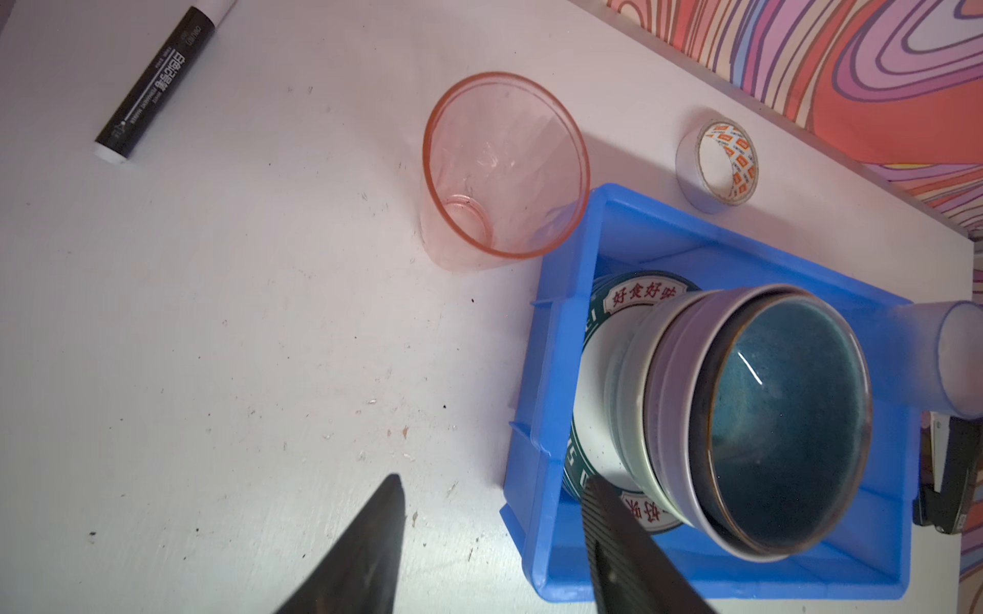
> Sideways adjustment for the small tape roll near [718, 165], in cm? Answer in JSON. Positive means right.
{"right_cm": 26}
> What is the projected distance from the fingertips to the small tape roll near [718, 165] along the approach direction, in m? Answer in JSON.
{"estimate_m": 0.35}
